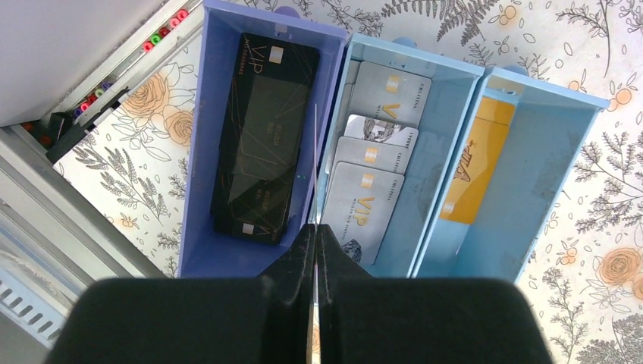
measured depth of the surface at [475, 271] ... 26.1 centimeters.
distance between the surface at [546, 242] and the surface at [100, 95] ... 41.9 centimeters.
camera-to-surface at [459, 177] distance ... 26.3 centimeters.
the surface at [100, 95] camera depth ... 28.6 centimeters.
greater camera distance (the surface at [256, 128], the surface at [546, 242]) ... The surface at [546, 242].
the surface at [312, 262] distance from lens ... 9.7 centimeters.
the surface at [575, 179] depth estimate ... 27.3 centimeters.
